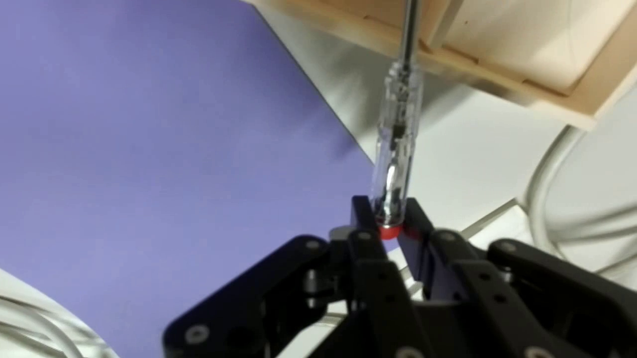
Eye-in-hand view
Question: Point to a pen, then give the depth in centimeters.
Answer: (396, 134), 14.5 centimetres

